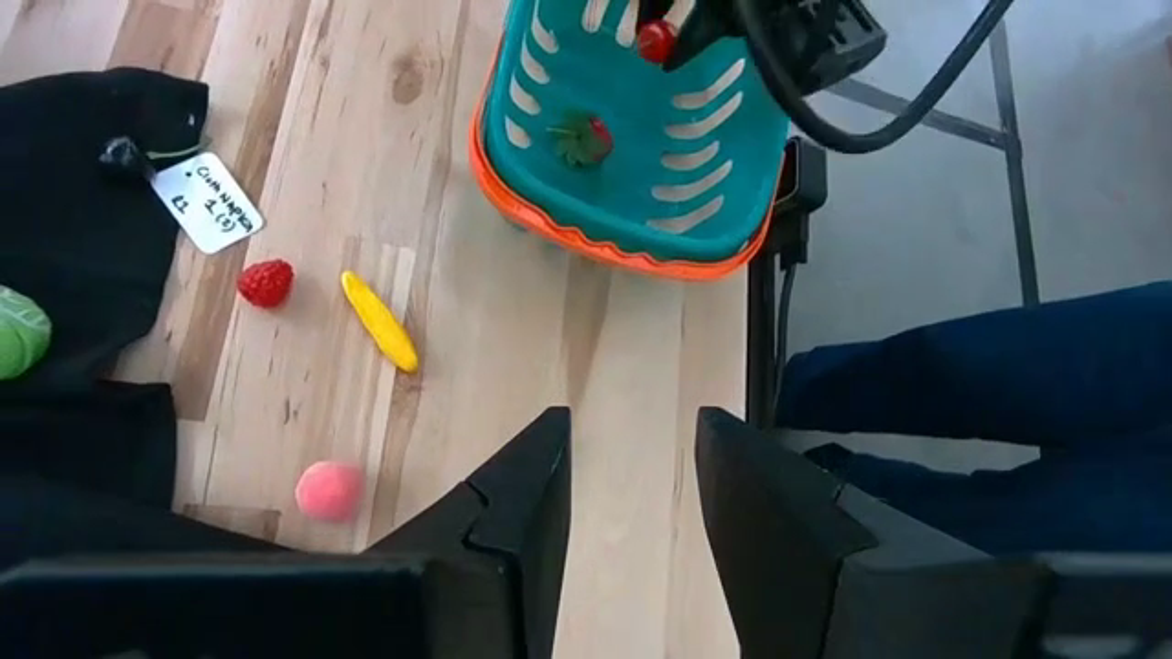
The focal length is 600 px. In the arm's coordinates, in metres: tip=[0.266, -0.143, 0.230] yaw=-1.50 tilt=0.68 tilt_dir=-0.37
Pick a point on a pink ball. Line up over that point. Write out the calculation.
Pink ball: pixel (330, 489)
Spot straight below the gripper: (467, 475)
Error right in the picture ≈ -0.071 m
Error up in the picture ≈ -0.008 m
Picture right, in the arm's axes = (cos(yaw), sin(yaw)) = (cos(-1.50), sin(-1.50)) = (0.071, -0.997)
Picture up, in the arm's axes = (-sin(yaw), cos(yaw)) = (0.997, 0.071)
Move = error right · picture right + error up · picture up = -0.071 · (0.071, -0.997) + (-0.008) · (0.997, 0.071) = (-0.013, 0.070) m
Goal = tip + move = (0.266, -0.143) + (-0.013, 0.070) = (0.253, -0.073) m
Distance to move = √((-0.013)² + 0.070²) = 0.071 m
Lined up before moving (within 0.02 m)? 0.071 ≥ 0.02, so no
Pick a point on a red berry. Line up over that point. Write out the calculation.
Red berry: pixel (266, 282)
Spot straight below the gripper: (467, 475)
Error right in the picture ≈ -0.111 m
Error up in the picture ≈ 0.097 m
Picture right, in the arm's axes = (cos(yaw), sin(yaw)) = (cos(-1.50), sin(-1.50)) = (0.071, -0.997)
Picture up, in the arm's axes = (-sin(yaw), cos(yaw)) = (0.997, 0.071)
Move = error right · picture right + error up · picture up = -0.111 · (0.071, -0.997) + 0.097 · (0.997, 0.071) = (0.089, 0.118) m
Goal = tip + move = (0.266, -0.143) + (0.089, 0.118) = (0.355, -0.025) m
Distance to move = √(0.089² + 0.118²) = 0.148 m
Lined up before moving (within 0.02 m)? 0.148 ≥ 0.02, so no
